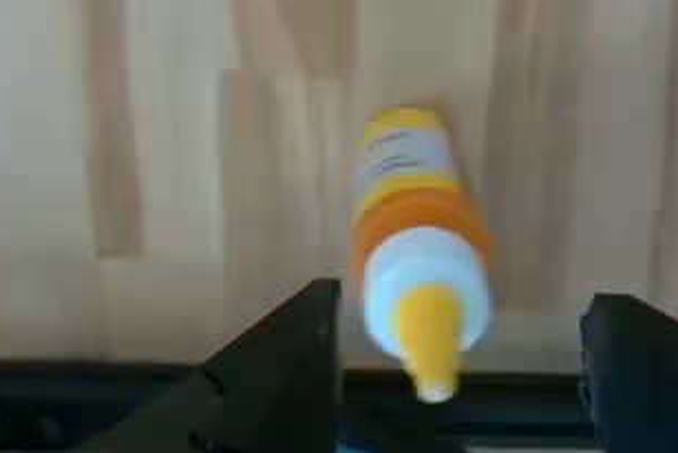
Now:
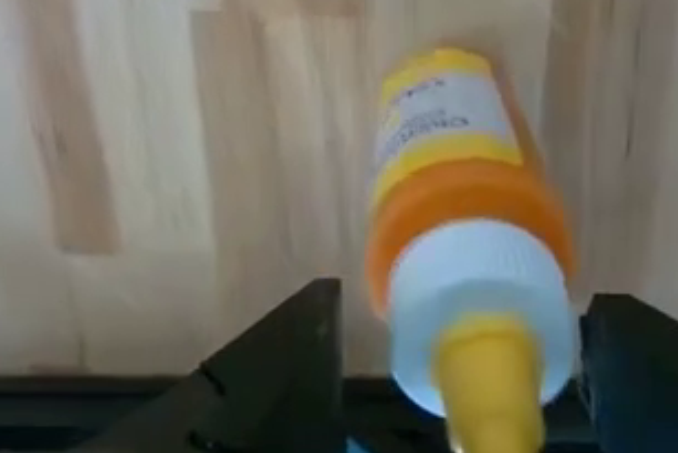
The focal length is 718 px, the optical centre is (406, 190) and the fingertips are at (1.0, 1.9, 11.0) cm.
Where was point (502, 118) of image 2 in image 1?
[450, 163]
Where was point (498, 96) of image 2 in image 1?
[447, 146]
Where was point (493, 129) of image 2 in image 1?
[443, 171]
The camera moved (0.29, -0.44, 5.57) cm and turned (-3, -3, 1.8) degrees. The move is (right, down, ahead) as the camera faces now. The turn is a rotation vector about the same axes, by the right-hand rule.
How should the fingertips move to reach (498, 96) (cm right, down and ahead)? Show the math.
In image 1: (447, 146)
Lens distortion: small
Without the rotation = (447, 146) rotated by (3, 3, -1.8) degrees = (483, 106)
Shift in x = 483 - 498 = -15 px
Pixels from centre = 483 - 406 = 77 px
Depth = (focal length · move right - pixels from centre · move ahead) / shift = (718 · 0.29 - 77 · 5.57) / (-15) = (208.22 - 428.89) / (-15) = -220.67 / (-15) = 14.7 cm
Right of the camera = (x - centre x) · depth / focal length = (498 - 406) · 14.7 / 718 = 1.9 cm
Down from the camera = (y - centre y) · depth / focal length = (96 - 190) · 14.7 / 718 = -1.9 cm
From the fingertips = (right, down, depth) - fingertips = (1.9, -1.9, 14.7) - (1.0, 1.9, 11.0) = (0.9, -3.8, 3.7) cm
If I closed now, would that point be between the fingertips? no
